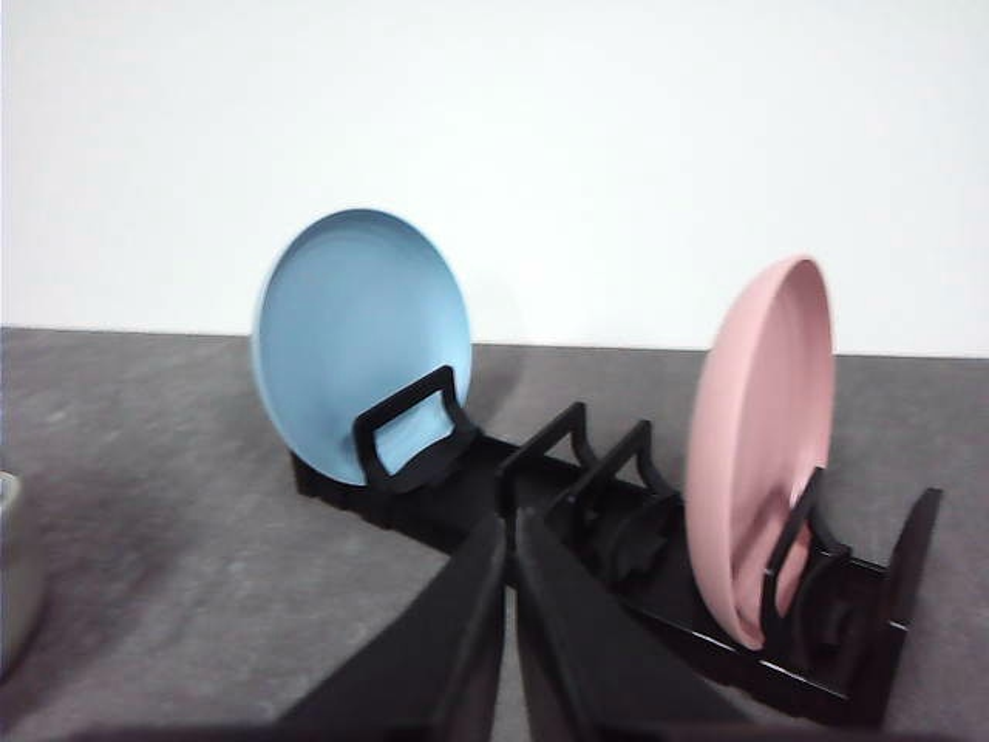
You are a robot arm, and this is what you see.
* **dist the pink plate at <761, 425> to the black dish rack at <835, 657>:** 126 mm
